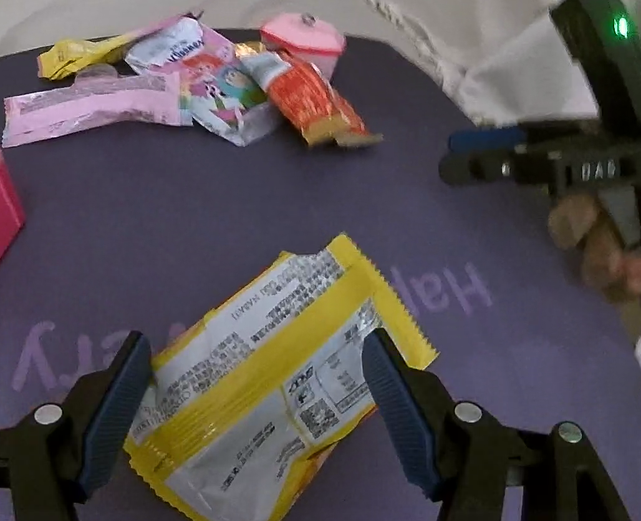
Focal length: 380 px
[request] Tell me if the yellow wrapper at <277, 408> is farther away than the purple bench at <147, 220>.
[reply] No.
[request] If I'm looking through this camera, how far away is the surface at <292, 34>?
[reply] 23.8cm.
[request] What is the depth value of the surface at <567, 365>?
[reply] 18.0cm.
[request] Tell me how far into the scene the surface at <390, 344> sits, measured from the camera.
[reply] 10.6cm.
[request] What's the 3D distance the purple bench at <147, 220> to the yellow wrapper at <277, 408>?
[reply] 10.1cm.
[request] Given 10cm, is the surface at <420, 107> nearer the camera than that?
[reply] No.
